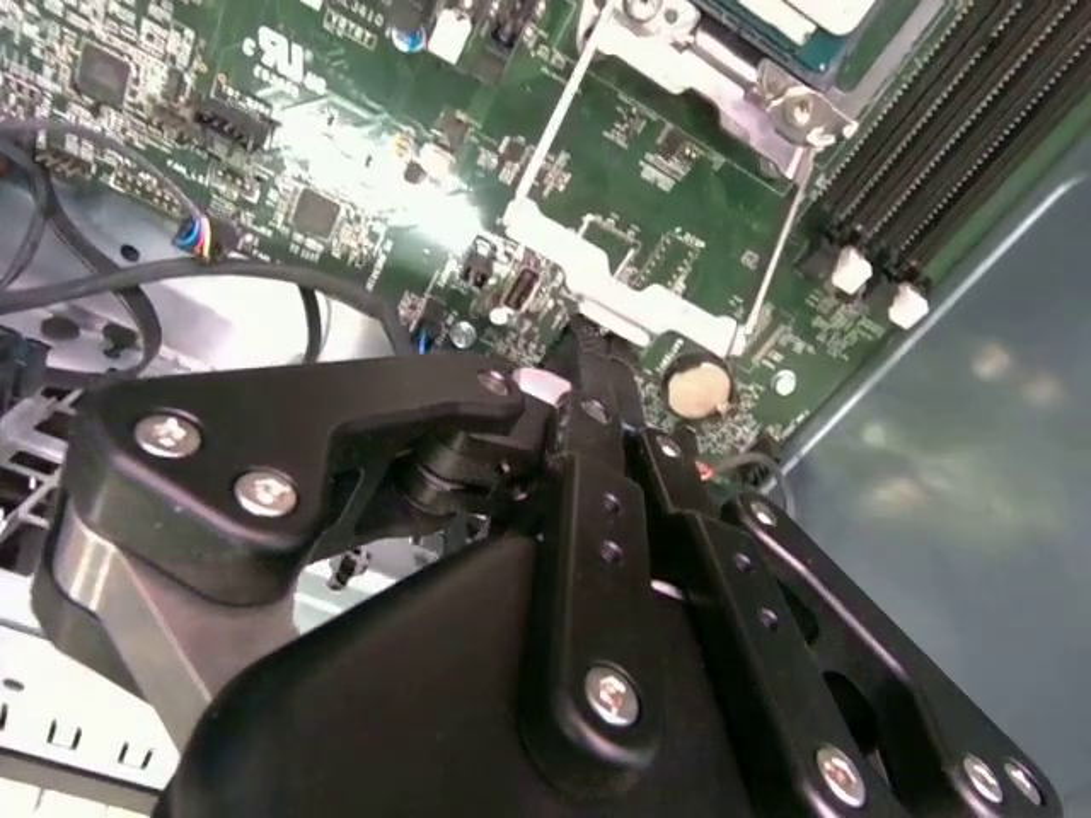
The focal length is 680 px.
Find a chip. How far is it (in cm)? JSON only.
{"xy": [104, 72], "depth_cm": 16.6}
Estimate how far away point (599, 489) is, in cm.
9.4
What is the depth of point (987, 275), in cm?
18.3
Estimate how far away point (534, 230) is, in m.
0.141
